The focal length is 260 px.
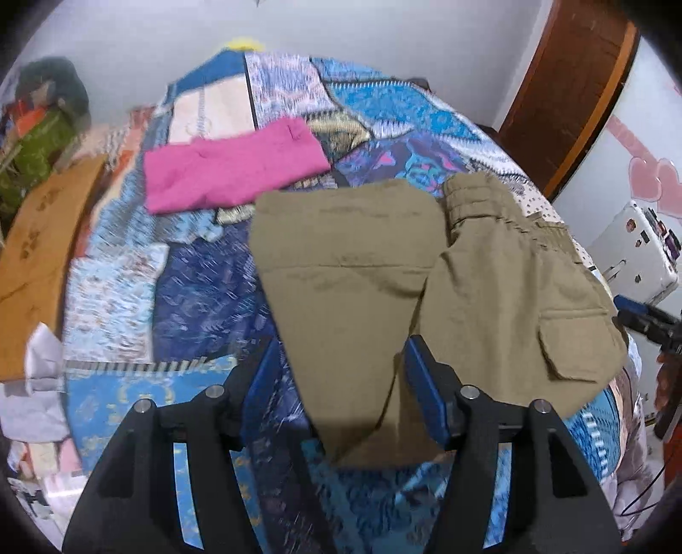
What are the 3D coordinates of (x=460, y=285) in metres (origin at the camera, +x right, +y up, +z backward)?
(0.068, -0.006, -0.142)

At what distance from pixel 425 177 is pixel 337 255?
16.1cm

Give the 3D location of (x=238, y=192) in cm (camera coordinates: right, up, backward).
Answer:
(-13.4, 10.5, -30.6)

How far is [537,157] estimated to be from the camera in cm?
150.2

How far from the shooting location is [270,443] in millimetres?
123

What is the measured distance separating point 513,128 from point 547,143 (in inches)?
14.40

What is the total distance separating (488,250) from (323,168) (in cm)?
23.6

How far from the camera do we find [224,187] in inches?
11.95

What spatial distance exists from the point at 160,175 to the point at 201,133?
0.118 metres

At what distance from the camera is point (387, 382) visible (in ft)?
0.394

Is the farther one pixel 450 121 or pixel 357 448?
pixel 450 121

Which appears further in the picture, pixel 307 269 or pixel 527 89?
pixel 527 89

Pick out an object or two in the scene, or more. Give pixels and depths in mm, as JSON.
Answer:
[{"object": "olive-khaki pants", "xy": [426, 290], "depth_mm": 142}, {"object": "quilt", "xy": [205, 298], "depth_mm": 205}]

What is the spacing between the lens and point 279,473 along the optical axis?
0.111 meters

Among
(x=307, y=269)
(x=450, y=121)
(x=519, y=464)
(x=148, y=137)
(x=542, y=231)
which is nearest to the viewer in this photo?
(x=519, y=464)

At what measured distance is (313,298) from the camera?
14.3cm

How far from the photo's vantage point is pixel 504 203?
0.539ft

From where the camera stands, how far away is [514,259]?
0.474 ft
